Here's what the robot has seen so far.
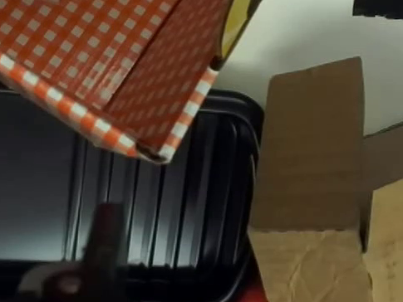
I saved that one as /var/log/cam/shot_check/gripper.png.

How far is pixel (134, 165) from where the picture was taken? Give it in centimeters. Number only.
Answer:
39.4
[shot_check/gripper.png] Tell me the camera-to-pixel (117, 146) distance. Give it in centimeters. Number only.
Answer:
22.9
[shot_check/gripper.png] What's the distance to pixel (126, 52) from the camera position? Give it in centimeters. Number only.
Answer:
34.5
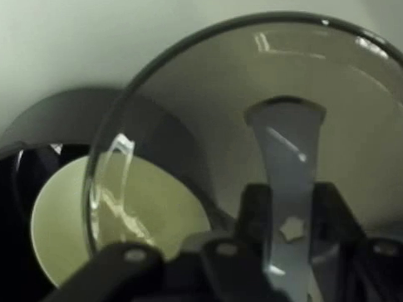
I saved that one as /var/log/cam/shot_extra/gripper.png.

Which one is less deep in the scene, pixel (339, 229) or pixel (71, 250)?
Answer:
pixel (339, 229)
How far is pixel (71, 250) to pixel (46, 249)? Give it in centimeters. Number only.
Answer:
1.1
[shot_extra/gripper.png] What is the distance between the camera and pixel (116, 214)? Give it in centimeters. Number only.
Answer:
18.7
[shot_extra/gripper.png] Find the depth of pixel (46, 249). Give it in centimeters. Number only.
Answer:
27.4
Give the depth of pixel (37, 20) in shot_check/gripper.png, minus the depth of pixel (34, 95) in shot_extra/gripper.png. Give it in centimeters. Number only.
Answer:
5.4
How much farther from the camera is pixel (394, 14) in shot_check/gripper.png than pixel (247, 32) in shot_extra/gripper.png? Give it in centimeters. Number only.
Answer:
23.5
